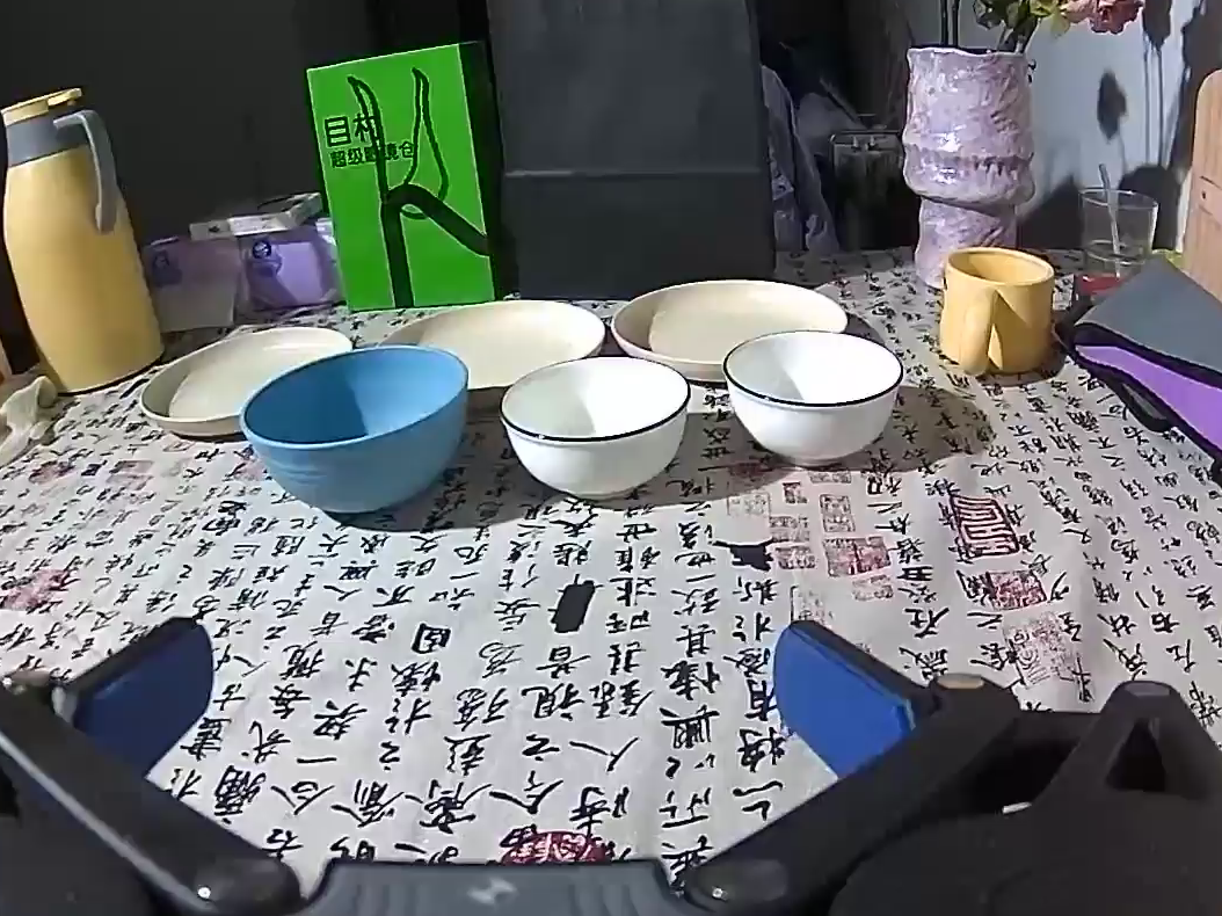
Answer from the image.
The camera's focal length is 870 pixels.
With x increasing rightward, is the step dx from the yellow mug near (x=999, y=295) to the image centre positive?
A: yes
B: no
B

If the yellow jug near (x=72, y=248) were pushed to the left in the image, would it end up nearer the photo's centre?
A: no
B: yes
A

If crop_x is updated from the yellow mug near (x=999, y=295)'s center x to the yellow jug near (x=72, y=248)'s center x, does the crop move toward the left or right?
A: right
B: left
B

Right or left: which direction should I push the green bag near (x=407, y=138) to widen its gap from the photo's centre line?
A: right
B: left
B

